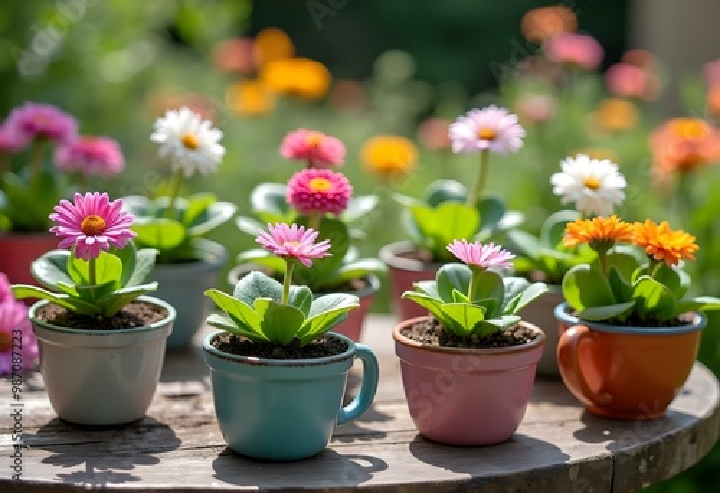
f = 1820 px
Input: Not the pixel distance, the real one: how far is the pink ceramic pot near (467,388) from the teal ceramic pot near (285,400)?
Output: ~13 cm
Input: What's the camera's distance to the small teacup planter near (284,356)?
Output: It's roughly 124 cm from the lens.
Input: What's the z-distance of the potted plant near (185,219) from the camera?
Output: Maybe 150 cm.
